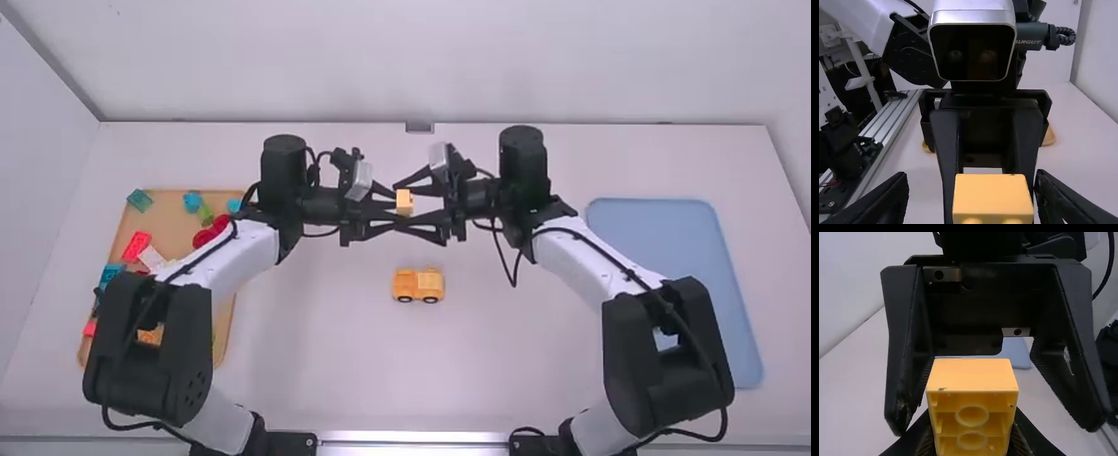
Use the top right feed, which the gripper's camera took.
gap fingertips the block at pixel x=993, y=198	22 millimeters.
